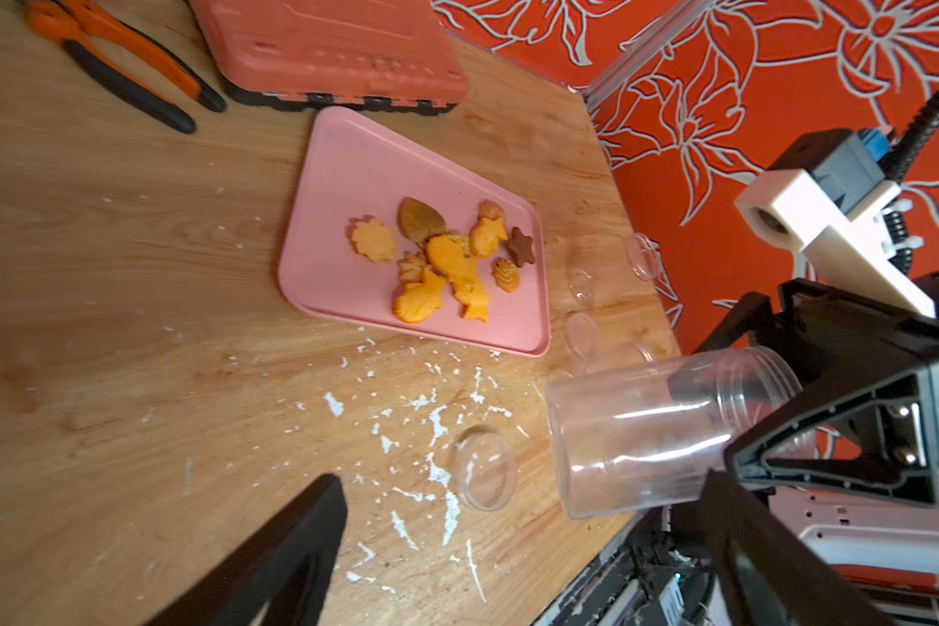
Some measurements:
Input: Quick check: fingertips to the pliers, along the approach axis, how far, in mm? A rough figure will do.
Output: 265
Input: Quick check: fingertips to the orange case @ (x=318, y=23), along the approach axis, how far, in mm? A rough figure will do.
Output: 366
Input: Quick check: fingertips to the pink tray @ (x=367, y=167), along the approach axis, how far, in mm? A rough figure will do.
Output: 357
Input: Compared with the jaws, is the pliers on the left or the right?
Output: left
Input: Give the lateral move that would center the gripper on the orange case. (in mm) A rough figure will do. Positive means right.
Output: -193
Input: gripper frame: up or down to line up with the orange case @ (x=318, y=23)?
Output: up
